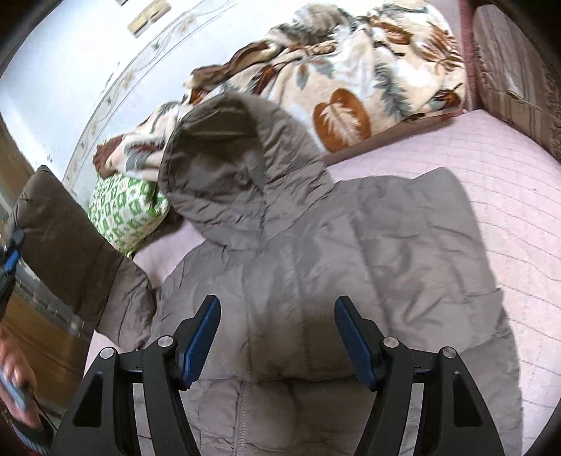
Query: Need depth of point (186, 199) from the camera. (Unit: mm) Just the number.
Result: 389
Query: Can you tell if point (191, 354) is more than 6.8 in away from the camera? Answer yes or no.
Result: No.
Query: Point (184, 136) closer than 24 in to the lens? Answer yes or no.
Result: Yes.
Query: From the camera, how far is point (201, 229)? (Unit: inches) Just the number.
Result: 16.6
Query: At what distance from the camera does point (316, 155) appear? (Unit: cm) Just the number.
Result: 30.2
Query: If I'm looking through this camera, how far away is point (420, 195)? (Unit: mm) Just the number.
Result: 182
